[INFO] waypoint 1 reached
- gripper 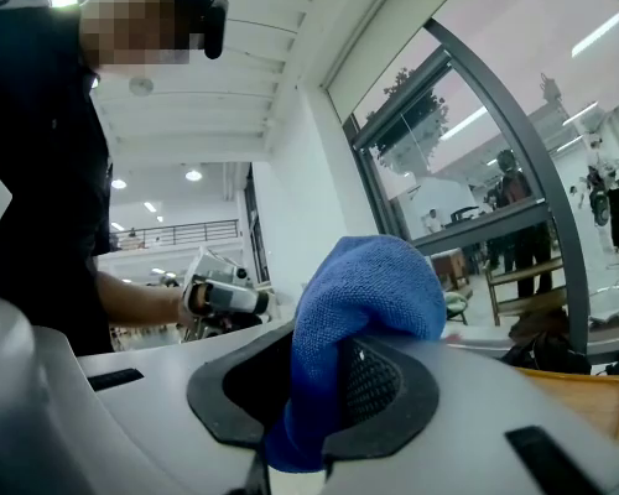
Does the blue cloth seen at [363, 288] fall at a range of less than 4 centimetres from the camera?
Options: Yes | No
No
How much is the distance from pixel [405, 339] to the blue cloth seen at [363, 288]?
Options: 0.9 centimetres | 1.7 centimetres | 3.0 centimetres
3.0 centimetres
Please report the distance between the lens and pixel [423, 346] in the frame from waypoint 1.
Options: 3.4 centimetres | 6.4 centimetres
6.4 centimetres
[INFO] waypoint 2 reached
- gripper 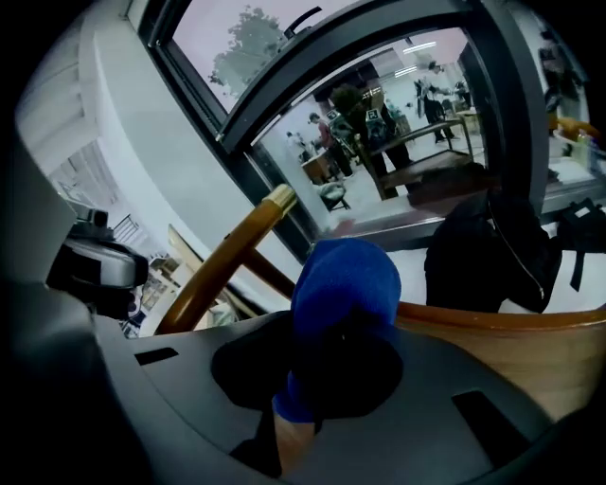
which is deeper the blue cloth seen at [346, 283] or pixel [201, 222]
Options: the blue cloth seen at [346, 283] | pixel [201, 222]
pixel [201, 222]
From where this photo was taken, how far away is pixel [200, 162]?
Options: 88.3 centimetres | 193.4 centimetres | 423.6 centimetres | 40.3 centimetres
40.3 centimetres
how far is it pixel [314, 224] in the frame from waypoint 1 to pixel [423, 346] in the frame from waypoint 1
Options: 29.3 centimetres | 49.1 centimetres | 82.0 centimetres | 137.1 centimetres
137.1 centimetres
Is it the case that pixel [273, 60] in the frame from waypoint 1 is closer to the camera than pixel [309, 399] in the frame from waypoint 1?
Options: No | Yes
No
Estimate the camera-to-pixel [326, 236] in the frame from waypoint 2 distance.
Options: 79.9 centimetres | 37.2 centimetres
79.9 centimetres
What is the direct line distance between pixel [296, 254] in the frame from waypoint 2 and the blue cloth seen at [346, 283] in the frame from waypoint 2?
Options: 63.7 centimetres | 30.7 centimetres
63.7 centimetres
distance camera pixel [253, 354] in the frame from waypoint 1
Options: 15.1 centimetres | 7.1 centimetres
7.1 centimetres
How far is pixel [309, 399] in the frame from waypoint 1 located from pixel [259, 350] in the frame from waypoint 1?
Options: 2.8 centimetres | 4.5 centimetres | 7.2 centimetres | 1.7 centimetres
4.5 centimetres
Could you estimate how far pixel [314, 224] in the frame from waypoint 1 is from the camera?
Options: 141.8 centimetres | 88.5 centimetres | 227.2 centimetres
141.8 centimetres
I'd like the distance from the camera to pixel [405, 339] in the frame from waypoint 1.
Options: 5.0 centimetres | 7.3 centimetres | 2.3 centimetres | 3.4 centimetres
7.3 centimetres
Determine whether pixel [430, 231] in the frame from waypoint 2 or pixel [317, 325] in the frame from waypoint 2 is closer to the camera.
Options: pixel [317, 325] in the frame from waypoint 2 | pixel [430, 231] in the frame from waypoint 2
pixel [317, 325] in the frame from waypoint 2
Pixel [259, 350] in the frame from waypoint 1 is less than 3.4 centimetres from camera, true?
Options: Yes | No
No
